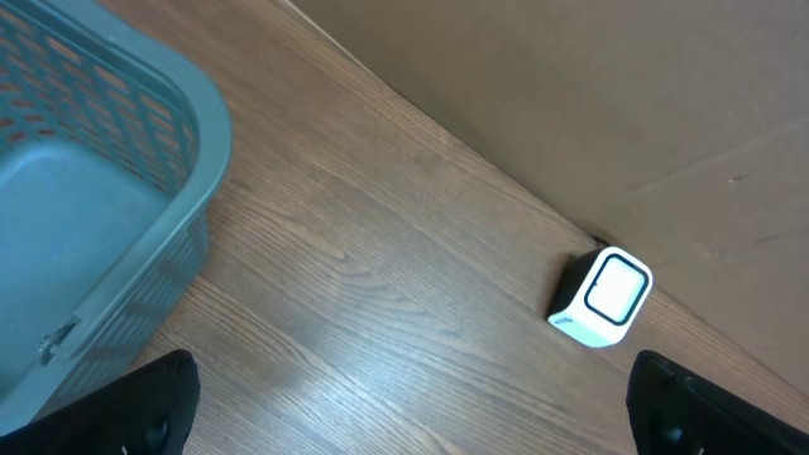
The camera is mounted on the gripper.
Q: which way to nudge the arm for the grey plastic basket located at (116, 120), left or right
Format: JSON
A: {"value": "left"}
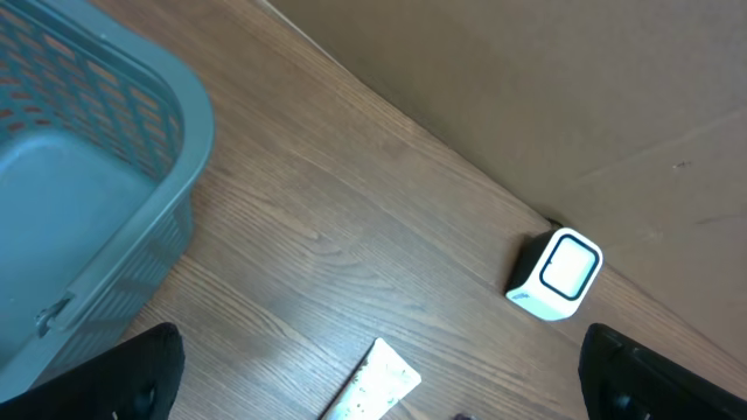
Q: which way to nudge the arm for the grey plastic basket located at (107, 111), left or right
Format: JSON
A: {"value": "left"}
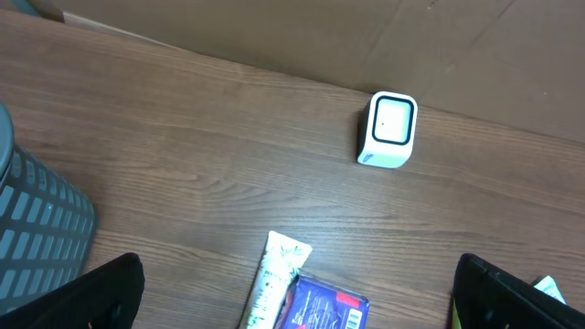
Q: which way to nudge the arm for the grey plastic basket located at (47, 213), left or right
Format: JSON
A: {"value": "left"}
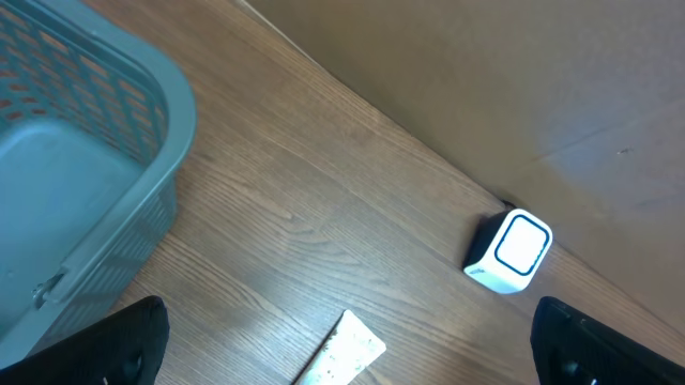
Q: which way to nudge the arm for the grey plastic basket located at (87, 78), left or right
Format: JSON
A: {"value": "left"}
